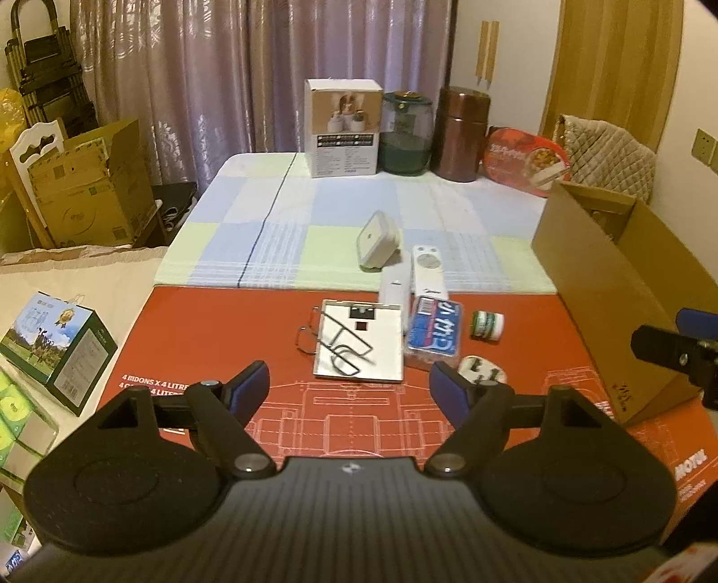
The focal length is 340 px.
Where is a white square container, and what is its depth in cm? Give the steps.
Pixel: (377, 242)
Edge pixels: (359, 262), (393, 222)
Apparent size = √((393 - 359)² + (262 - 222)²) = 52 px
Real size ≈ 6.9 cm
Depth = focal length · real size / apparent size = 340 · 6.9 / 52 = 45.1 cm
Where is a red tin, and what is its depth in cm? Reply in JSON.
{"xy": [525, 162], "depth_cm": 63.0}
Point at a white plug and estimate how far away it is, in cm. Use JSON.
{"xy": [482, 370], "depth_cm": 31.1}
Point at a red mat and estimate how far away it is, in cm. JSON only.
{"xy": [215, 323], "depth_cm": 37.0}
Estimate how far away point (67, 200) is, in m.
0.823
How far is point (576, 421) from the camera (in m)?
0.073
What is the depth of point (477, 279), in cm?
44.0
